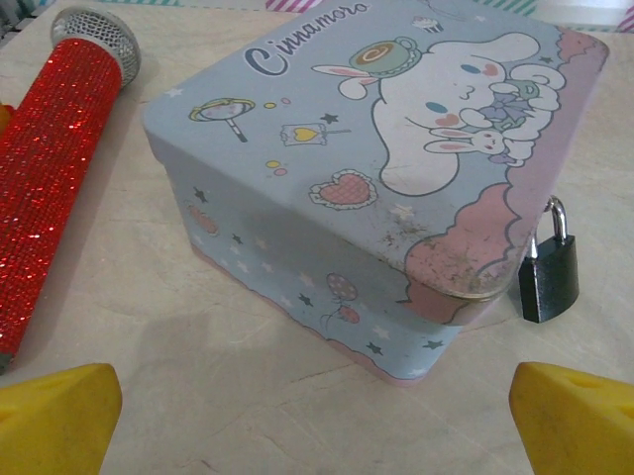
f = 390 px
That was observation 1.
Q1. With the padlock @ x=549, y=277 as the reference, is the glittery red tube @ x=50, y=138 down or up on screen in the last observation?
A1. up

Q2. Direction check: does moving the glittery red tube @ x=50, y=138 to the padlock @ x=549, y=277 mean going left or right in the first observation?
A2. right

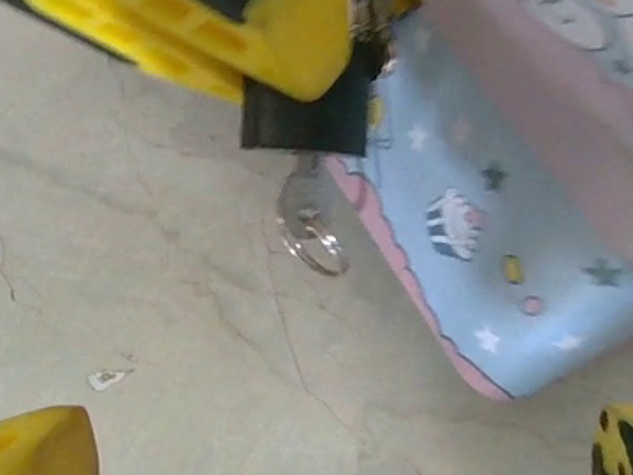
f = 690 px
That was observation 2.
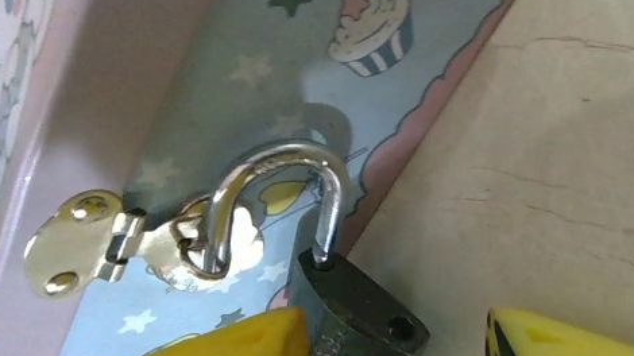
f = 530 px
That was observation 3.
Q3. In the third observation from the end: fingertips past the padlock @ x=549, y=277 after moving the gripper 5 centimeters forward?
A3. no

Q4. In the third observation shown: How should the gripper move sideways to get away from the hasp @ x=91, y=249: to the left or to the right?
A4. right

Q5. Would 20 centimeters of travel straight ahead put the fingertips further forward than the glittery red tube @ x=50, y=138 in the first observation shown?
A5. yes

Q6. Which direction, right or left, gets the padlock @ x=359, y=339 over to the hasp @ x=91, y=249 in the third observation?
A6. left

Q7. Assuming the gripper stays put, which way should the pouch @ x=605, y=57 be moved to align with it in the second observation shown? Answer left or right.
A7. left

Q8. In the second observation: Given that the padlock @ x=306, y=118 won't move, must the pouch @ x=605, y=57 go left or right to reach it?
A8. left

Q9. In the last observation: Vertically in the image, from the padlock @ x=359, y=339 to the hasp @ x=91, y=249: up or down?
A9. up

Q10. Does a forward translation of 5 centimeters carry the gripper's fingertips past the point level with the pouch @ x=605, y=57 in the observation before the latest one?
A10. no

